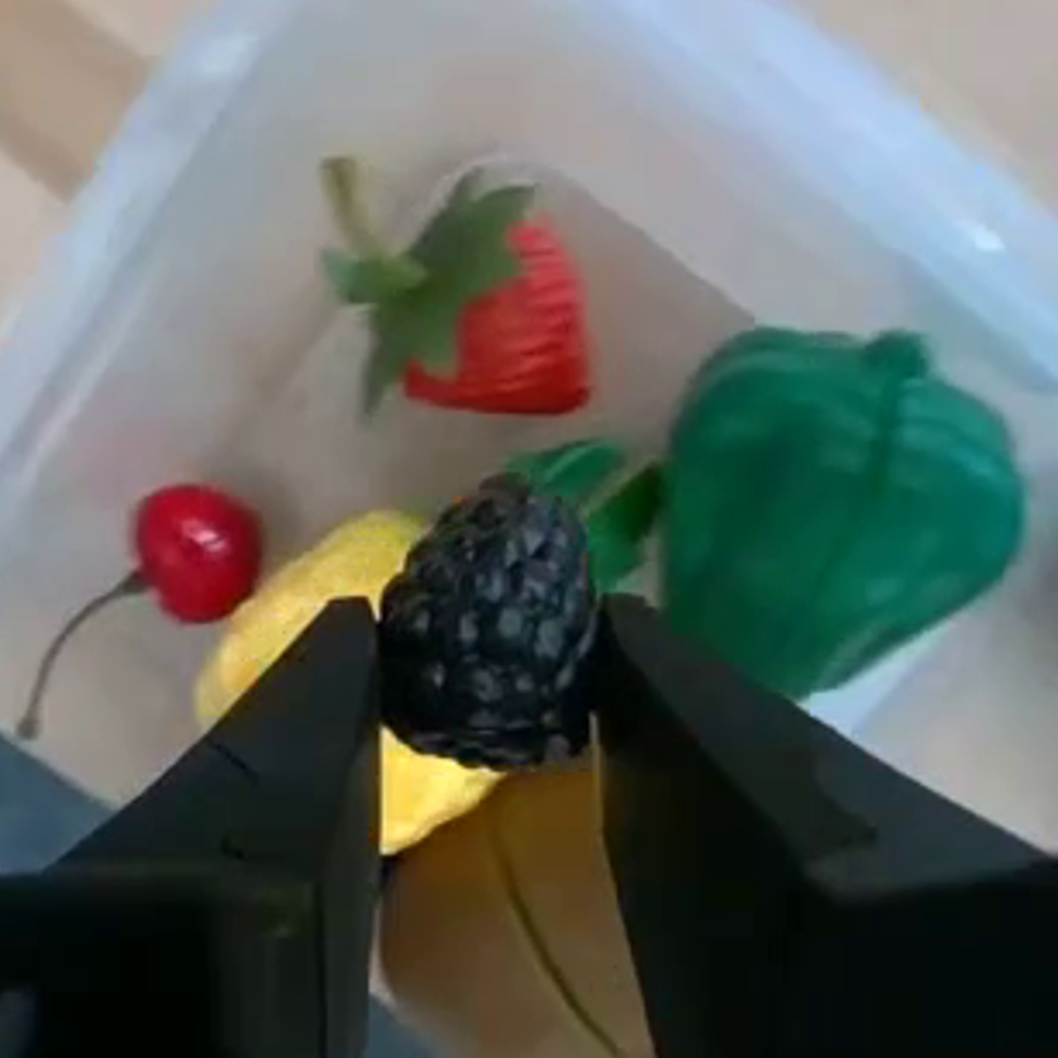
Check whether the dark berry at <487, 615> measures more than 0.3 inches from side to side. Yes
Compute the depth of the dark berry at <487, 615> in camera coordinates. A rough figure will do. 4 inches
